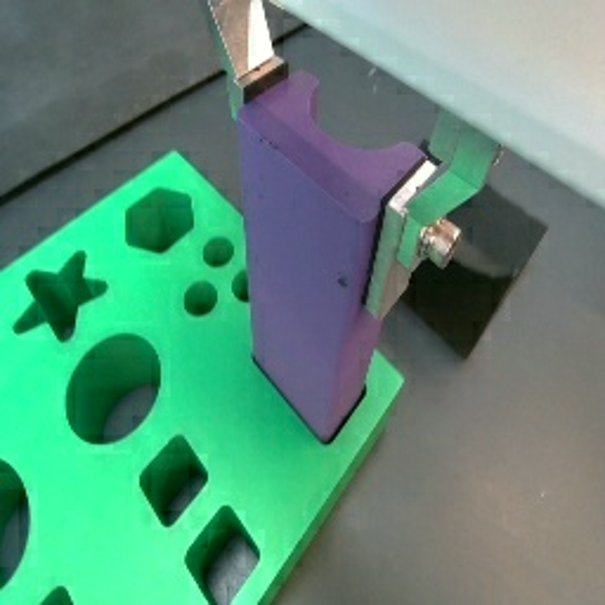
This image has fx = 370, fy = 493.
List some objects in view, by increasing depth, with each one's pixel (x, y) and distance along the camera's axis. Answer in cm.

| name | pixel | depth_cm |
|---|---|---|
| green shape sorting board | [142, 438] | 19.9 |
| black square plate | [459, 301] | 27.0 |

